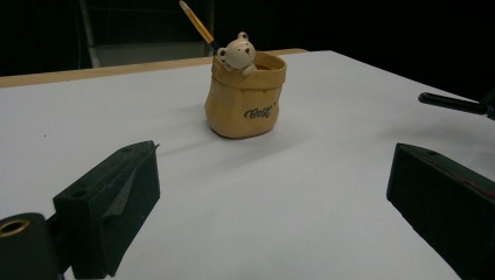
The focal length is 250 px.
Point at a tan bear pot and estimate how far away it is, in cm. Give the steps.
Position in the image: (241, 105)
Opposite edges: (210, 88), (278, 100)
Apparent span = √((278 − 210)² + (100 − 88)²) = 69 px
Actual span ≈ 7.3 cm
Distance = focal length × actual span ÷ apparent span = 250 × 7.3 ÷ 69 = 26.4 cm
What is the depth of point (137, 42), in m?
1.598
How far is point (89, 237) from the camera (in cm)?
6.0
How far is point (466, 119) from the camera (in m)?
0.395
